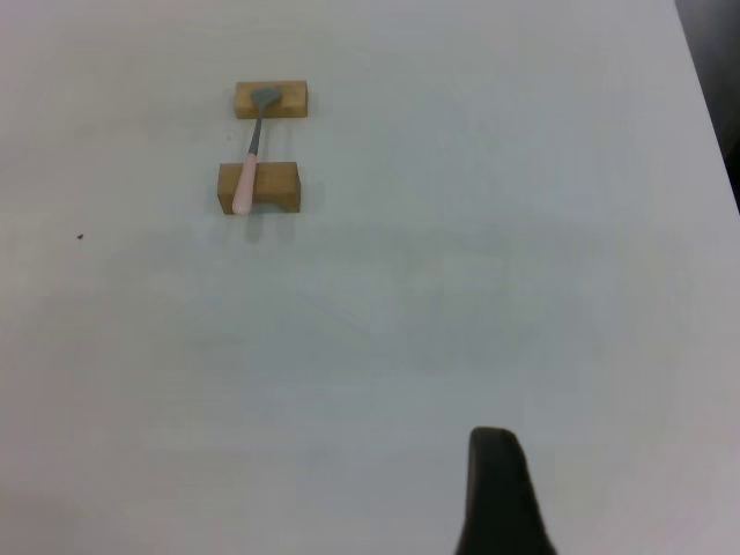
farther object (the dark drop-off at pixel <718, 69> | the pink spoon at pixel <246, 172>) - the dark drop-off
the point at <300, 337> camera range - 20.3 inches
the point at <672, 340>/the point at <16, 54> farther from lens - the point at <16, 54>
